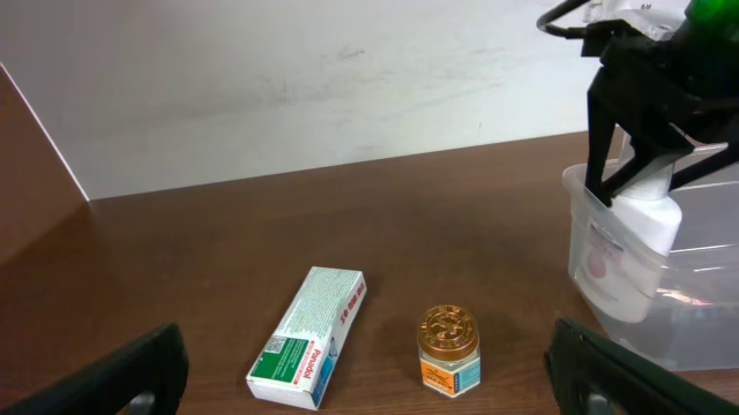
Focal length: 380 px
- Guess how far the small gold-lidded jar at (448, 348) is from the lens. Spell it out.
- Twenty-three centimetres.
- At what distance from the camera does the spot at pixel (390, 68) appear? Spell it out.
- Fifty-six centimetres.
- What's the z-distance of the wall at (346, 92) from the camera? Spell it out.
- Fifty-eight centimetres.
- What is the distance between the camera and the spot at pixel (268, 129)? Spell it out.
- Sixty-one centimetres.
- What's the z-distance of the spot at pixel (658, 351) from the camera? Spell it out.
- Twenty-four centimetres.
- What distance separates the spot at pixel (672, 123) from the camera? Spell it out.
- Nineteen centimetres.
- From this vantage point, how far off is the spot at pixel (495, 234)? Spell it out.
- Forty centimetres.
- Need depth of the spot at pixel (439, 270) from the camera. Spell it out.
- Thirty-seven centimetres.
